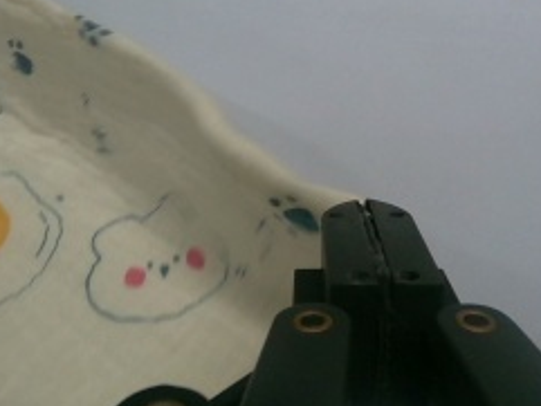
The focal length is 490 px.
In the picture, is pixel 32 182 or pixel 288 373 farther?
pixel 32 182

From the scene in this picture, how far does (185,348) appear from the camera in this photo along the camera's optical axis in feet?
0.538

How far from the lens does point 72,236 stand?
194 millimetres

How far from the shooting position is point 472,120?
0.219 meters

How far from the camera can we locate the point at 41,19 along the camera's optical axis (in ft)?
0.679

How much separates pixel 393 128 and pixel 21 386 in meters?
0.174

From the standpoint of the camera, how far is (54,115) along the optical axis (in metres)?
0.220

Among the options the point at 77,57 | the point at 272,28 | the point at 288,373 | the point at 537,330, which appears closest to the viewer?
the point at 288,373

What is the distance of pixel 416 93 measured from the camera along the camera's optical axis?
23.2cm

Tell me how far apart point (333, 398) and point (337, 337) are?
0.012 metres

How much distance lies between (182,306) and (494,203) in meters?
0.128

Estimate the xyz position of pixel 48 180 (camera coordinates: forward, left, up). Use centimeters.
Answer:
(21.0, 9.0, 0.9)

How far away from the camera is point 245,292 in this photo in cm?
16.8

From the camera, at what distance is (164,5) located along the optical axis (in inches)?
11.44

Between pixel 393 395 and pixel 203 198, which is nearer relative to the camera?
pixel 393 395

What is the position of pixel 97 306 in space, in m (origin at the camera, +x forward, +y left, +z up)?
(0.176, 0.060, -0.036)

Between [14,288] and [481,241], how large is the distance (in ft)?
0.568

